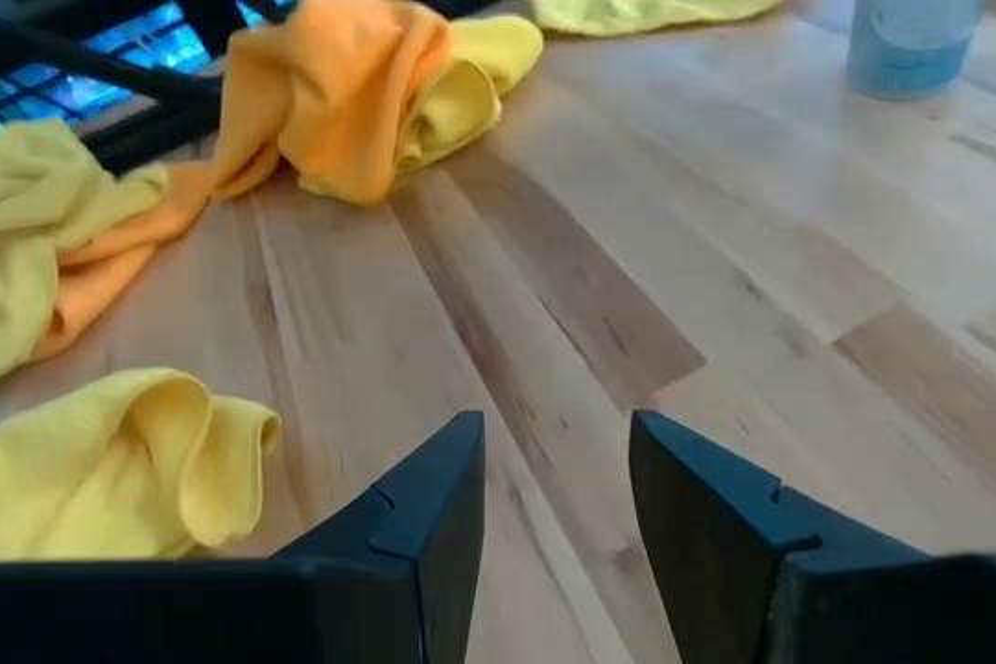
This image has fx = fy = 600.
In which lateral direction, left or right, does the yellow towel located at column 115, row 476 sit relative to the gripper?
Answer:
Left
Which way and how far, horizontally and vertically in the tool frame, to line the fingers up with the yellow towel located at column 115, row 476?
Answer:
Left 18.1 cm / down 9.3 cm
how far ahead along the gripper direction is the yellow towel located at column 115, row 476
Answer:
12.3 cm
